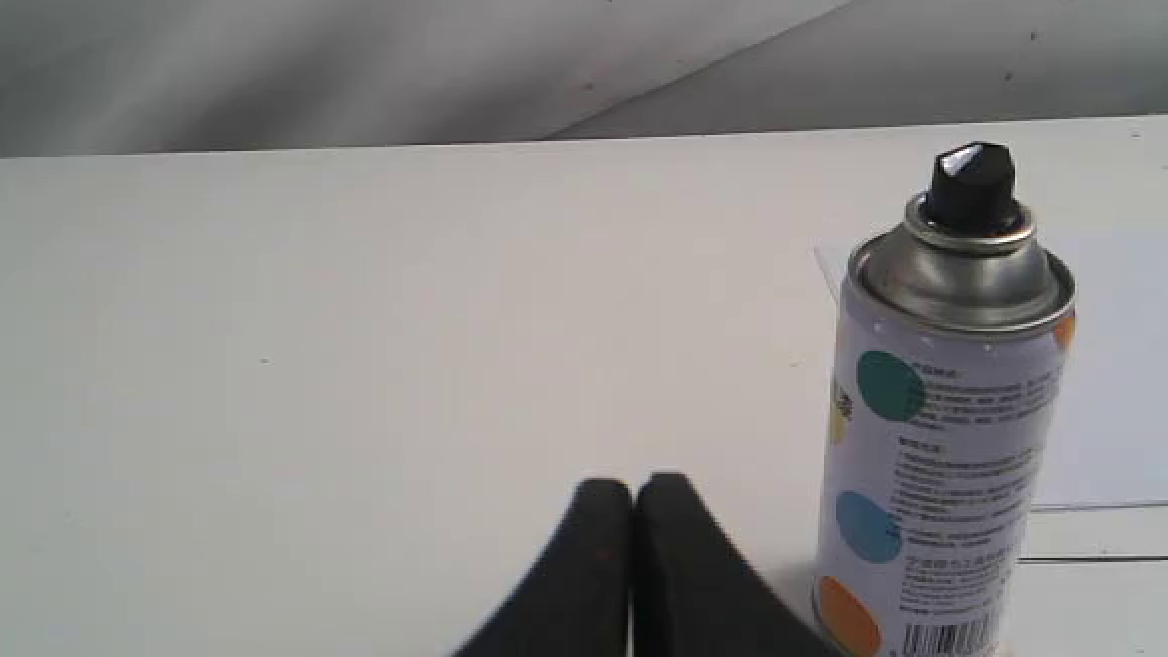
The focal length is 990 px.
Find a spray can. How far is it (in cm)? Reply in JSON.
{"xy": [957, 311], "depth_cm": 24.4}
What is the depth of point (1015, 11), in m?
0.74
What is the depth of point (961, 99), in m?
0.78
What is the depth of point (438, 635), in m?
0.34
